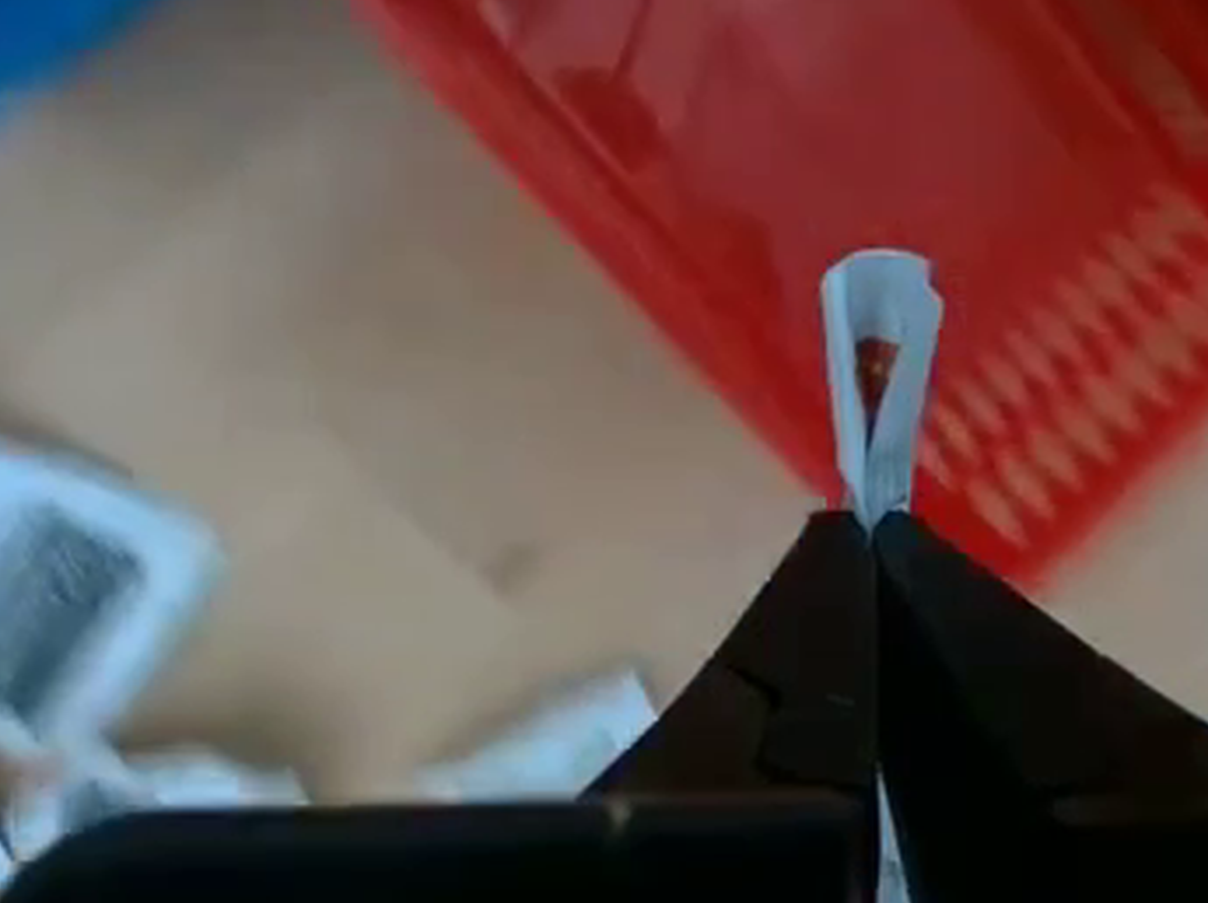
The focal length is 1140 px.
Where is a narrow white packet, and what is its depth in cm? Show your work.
Pixel: (106, 785)
Endpoints: (7, 815), (250, 767)
Apparent size = √((250 - 7)² + (815 - 767)²) = 248 px
Actual size ≈ 4.4 cm
Distance = focal length × actual size / apparent size = 1140 × 4.4 / 248 = 20.2 cm
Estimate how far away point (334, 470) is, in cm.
21.2
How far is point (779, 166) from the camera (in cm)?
21.8
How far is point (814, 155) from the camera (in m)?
0.220
